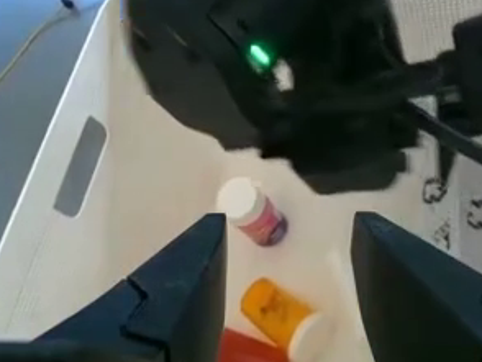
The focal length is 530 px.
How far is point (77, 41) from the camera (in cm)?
231.3
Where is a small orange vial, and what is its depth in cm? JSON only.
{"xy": [251, 361], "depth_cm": 42.5}
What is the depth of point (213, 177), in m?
0.560
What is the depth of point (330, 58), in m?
0.229
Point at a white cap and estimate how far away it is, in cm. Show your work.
Pixel: (313, 331)
Edge pixels: (292, 359), (327, 318)
Size in the image = sqrt((327 - 292)^2 + (359 - 318)^2) = 54 px
Physical size ≈ 4.4 cm
Distance = focal length * physical size / size in the image = 530 * 4.4 / 54 = 43.2 cm
